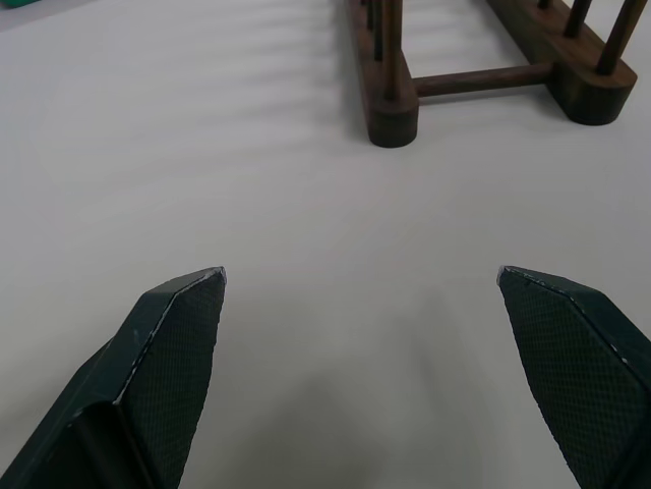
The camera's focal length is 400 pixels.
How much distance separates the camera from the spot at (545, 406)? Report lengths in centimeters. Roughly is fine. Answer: Its depth is about 8 cm.
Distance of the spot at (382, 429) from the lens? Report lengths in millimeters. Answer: 108 mm, roughly.
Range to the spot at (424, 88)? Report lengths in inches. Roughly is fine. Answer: Roughly 8 in.
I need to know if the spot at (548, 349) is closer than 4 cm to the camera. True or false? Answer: false
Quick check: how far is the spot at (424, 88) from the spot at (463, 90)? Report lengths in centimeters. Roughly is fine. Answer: Straight line: 2 cm.
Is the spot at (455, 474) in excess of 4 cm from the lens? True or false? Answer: true
